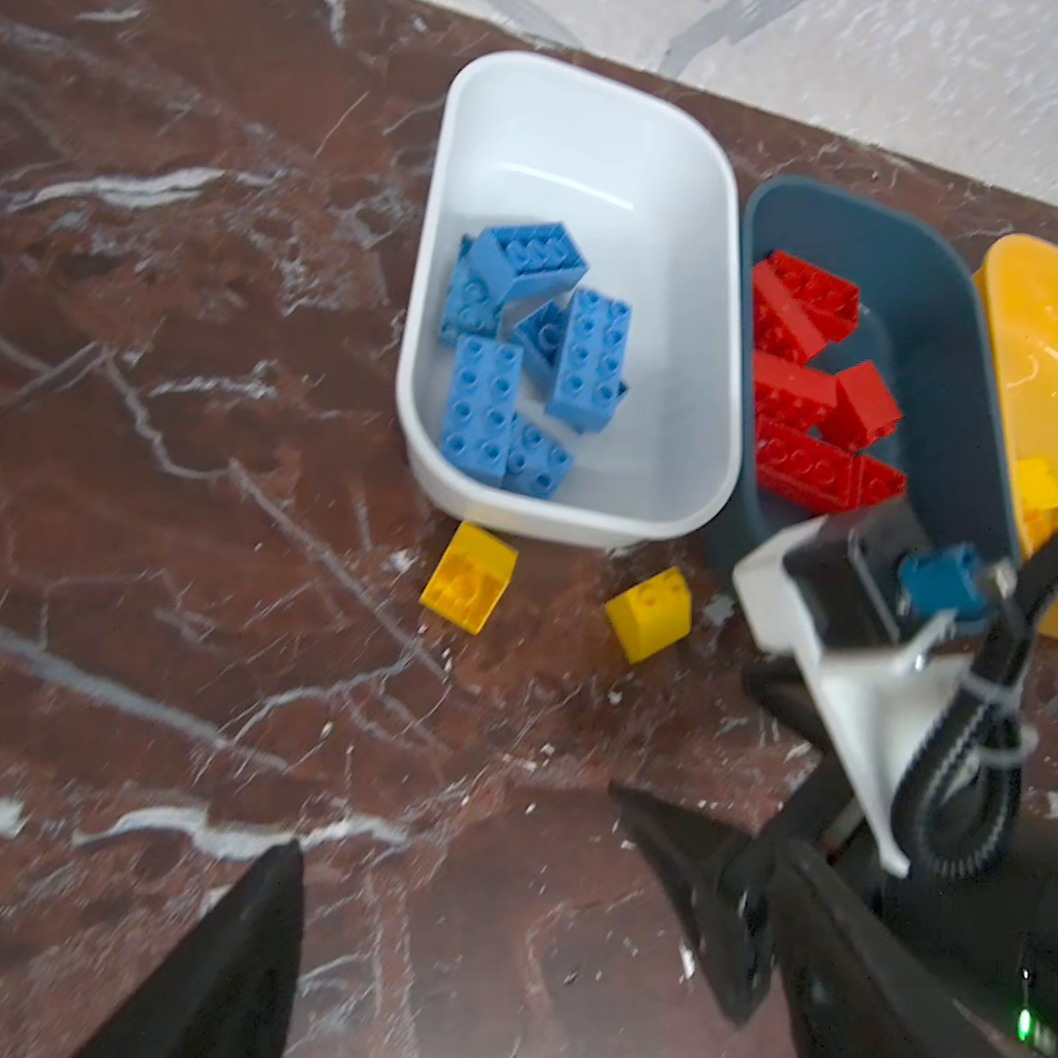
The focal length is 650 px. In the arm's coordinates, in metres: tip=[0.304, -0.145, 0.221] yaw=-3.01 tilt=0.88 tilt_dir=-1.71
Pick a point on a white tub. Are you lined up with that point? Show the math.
White tub: pixel (555, 145)
Where the gripper would land, going straight down: (387, 816)
Offset right in the picture ≈ 0.067 m
Offset up in the picture ≈ 0.341 m
Picture right, in the arm's axes = (cos(yaw), sin(yaw)) = (cos(-3.01), sin(-3.01)) = (-0.991, -0.131)
Picture up, in the arm's axes = (-sin(yaw), cos(yaw)) = (0.131, -0.991)
Move = offset right × picture right + offset up × picture up = 0.067 × (-0.991, -0.131) + 0.341 × (0.131, -0.991) = (-0.022, -0.347) m
Goal = tip + move = (0.304, -0.145) + (-0.022, -0.347) = (0.282, -0.492) m
Length of the move = √((-0.022)² + (-0.347)²) = 0.348 m
Lined up (within 0.02 m)? 0.348 ≥ 0.02, so no
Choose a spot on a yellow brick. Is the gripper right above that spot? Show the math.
Yellow brick: pixel (472, 578)
Where the gripper would land, going straight down: (387, 816)
Offset right in the picture ≈ 0.029 m
Offset up in the picture ≈ 0.095 m
Picture right, in the arm's axes = (cos(yaw), sin(yaw)) = (cos(-3.01), sin(-3.01)) = (-0.991, -0.131)
Picture up, in the arm's axes = (-sin(yaw), cos(yaw)) = (0.131, -0.991)
Move = offset right × picture right + offset up × picture up = 0.029 × (-0.991, -0.131) + 0.095 × (0.131, -0.991) = (-0.016, -0.098) m
Goal = tip + move = (0.304, -0.145) + (-0.016, -0.098) = (0.288, -0.243) m
Length of the move = √((-0.016)² + (-0.098)²) = 0.099 m
Lined up (within 0.02 m)? 0.099 ≥ 0.02, so no
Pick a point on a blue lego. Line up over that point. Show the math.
Blue lego: pixel (587, 391)
Where the gripper would land, going straight down: (387, 816)
Offset right in the picture ≈ 0.077 m
Offset up in the picture ≈ 0.179 m
Picture right, in the arm's axes = (cos(yaw), sin(yaw)) = (cos(-3.01), sin(-3.01)) = (-0.991, -0.131)
Picture up, in the arm's axes = (-sin(yaw), cos(yaw)) = (0.131, -0.991)
Move = offset right × picture right + offset up × picture up = 0.077 × (-0.991, -0.131) + 0.179 × (0.131, -0.991) = (-0.053, -0.187) m
Goal = tip + move = (0.304, -0.145) + (-0.053, -0.187) = (0.251, -0.332) m
Length of the move = √((-0.053)² + (-0.187)²) = 0.194 m
Lined up to begin with (within 0.02 m)? 0.194 ≥ 0.02, so no
